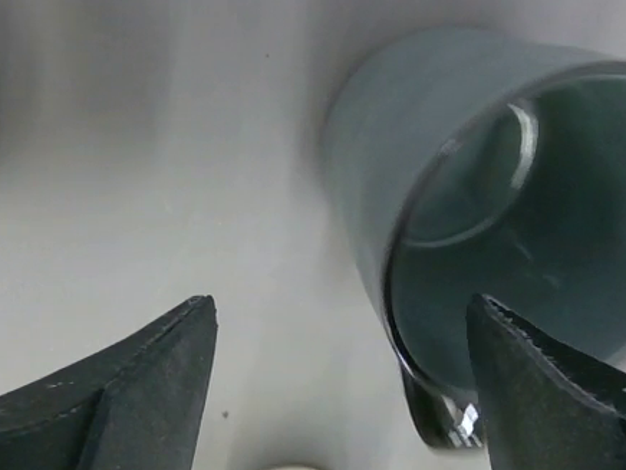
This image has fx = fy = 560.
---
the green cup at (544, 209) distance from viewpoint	182 mm
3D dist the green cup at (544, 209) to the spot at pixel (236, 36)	113 mm
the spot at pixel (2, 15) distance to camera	158 mm
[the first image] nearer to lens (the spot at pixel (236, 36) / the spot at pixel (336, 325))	The spot at pixel (236, 36)
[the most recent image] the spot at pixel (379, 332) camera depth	232 mm
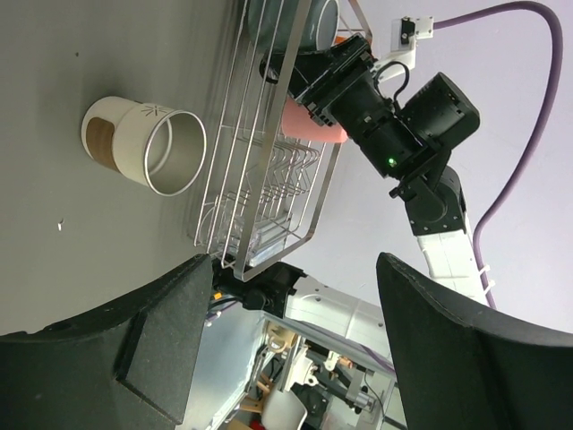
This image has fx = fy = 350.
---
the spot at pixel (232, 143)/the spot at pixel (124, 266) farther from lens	The spot at pixel (232, 143)
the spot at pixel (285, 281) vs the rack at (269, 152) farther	The spot at pixel (285, 281)
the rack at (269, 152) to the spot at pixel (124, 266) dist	218 mm
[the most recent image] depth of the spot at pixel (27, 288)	309 mm
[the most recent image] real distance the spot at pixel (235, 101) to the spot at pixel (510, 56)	539 mm
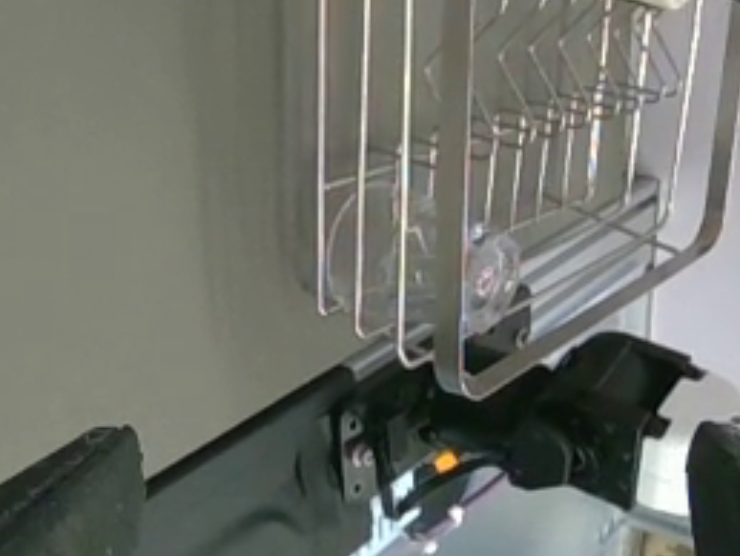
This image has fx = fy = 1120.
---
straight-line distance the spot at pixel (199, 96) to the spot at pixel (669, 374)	287 mm
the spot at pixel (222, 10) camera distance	474 mm
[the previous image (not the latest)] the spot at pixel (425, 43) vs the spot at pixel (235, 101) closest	The spot at pixel (235, 101)
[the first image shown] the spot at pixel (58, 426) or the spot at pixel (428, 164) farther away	The spot at pixel (428, 164)
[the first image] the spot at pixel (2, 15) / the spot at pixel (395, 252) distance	129 mm
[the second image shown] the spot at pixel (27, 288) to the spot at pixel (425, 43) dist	769 mm
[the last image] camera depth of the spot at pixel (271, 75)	507 mm
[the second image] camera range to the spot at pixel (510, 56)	656 mm
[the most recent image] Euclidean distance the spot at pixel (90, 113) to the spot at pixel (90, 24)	33 mm
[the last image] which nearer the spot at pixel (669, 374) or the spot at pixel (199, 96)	The spot at pixel (199, 96)
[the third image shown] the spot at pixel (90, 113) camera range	431 mm
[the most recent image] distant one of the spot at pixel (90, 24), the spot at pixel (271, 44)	The spot at pixel (271, 44)
